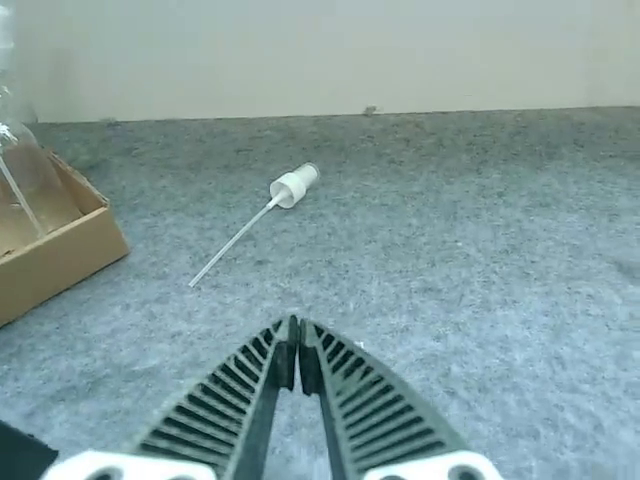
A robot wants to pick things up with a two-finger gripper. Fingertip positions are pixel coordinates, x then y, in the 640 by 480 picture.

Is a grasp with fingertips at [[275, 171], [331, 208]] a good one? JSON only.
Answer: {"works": true}

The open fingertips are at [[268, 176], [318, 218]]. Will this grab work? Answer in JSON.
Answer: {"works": true}

